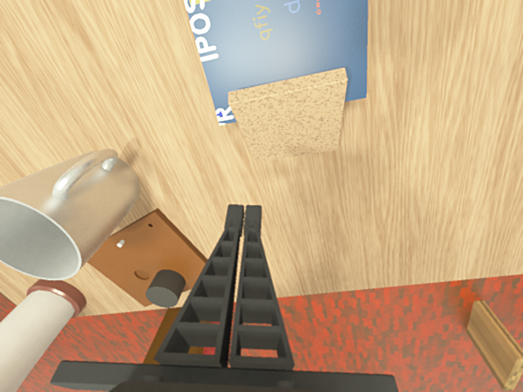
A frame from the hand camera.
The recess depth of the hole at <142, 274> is 0.3 centimetres.
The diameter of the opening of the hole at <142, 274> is 2.3 centimetres.
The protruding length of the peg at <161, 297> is 3.1 centimetres.
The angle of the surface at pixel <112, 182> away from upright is 5 degrees.
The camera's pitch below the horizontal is 58 degrees.
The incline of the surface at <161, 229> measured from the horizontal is 0 degrees.
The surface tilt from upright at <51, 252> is 2 degrees.
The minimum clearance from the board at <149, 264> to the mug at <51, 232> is 1.9 centimetres.
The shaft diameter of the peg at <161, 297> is 4.7 centimetres.
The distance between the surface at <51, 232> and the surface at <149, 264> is 13.0 centimetres.
